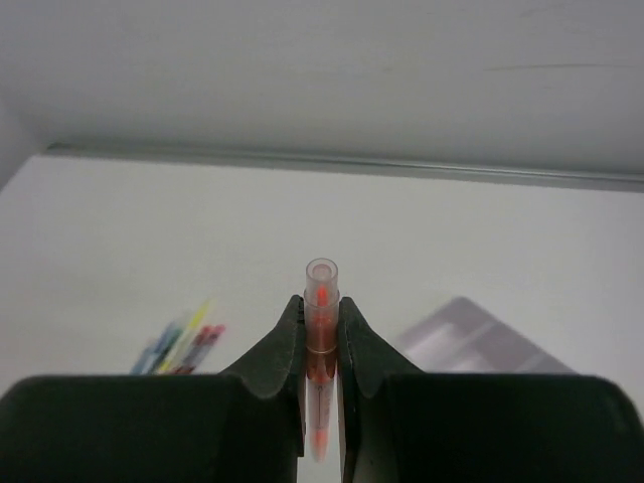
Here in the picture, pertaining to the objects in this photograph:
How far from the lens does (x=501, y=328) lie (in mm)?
377

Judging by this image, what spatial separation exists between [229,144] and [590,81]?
22.47 inches

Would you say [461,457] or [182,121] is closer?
[461,457]

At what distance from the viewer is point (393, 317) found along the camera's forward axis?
491 mm

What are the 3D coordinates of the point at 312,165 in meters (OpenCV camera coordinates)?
(-0.025, -0.134, 0.674)

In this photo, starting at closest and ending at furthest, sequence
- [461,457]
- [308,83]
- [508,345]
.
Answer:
1. [461,457]
2. [508,345]
3. [308,83]

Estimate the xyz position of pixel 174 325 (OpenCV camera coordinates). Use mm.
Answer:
(-200, 107, 518)

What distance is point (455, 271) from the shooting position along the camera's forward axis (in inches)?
20.38

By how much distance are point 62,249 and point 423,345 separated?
564 mm

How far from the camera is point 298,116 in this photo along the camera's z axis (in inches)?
25.69

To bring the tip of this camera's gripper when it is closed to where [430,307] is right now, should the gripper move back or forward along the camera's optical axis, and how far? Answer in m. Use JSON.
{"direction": "forward", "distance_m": 0.344}

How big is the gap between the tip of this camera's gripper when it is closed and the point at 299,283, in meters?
0.39

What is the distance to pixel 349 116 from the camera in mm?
631

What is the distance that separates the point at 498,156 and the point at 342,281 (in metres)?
0.33

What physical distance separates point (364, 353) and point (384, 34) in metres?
0.53

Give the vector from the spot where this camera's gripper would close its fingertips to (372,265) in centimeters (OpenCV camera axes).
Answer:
(6.4, 0.5, 38.8)

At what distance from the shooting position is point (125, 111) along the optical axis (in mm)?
726

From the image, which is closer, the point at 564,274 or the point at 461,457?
the point at 461,457

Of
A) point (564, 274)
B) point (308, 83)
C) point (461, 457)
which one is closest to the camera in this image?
point (461, 457)

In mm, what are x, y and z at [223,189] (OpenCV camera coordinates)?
(-169, -90, 650)

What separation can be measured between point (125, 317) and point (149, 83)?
1.295 feet

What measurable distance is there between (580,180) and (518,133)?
11.6 cm

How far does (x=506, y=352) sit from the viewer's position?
1.185 feet

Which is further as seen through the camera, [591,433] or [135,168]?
[135,168]

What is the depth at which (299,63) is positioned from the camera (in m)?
0.58

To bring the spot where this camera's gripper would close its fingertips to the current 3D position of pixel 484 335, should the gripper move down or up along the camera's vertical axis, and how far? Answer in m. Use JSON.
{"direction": "down", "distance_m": 0.065}

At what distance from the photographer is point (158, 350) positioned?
498mm
